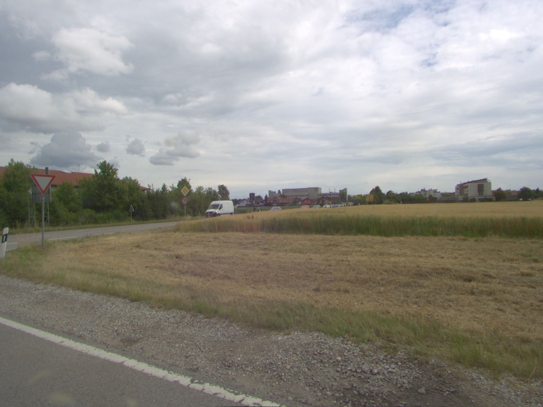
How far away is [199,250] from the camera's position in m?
12.1

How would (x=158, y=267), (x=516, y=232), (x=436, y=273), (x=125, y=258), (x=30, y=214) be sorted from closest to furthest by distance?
1. (x=436, y=273)
2. (x=158, y=267)
3. (x=125, y=258)
4. (x=516, y=232)
5. (x=30, y=214)

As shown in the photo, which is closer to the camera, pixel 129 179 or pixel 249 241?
pixel 249 241

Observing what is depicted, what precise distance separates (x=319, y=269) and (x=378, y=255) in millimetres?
3347

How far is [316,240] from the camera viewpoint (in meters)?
14.7

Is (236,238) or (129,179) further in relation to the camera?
(129,179)

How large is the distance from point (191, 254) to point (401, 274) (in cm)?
654

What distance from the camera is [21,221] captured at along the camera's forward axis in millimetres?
32148

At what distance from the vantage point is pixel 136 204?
4737 centimetres

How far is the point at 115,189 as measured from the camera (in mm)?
45194

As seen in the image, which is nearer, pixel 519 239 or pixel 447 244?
pixel 447 244

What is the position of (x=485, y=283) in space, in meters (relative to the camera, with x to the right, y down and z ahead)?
(4.43, 1.60, 7.18)

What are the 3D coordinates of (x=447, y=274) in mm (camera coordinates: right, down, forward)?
(3979, 1561, 7799)

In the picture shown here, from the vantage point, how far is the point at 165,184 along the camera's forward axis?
5768 centimetres

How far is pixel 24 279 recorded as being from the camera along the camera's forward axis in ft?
23.0

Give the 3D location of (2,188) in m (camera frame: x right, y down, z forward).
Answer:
(-29.01, -1.53, 34.35)

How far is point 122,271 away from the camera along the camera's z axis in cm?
783

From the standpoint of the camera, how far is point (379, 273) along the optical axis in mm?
7950

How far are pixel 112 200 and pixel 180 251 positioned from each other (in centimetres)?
3686

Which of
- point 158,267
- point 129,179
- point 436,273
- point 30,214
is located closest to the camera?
point 436,273

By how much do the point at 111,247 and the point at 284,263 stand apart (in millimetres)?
7313

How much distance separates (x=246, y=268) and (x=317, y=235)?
8.53 metres

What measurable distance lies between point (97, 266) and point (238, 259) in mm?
3846
